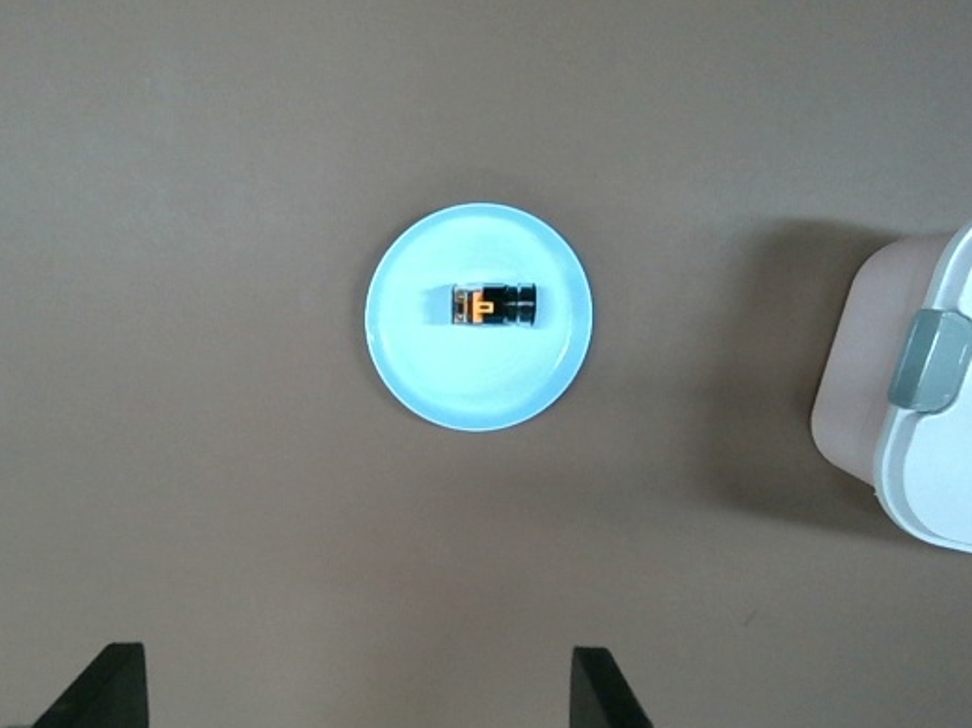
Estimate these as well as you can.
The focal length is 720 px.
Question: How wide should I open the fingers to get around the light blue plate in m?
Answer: 0.187 meters

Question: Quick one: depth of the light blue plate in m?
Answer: 0.616 meters

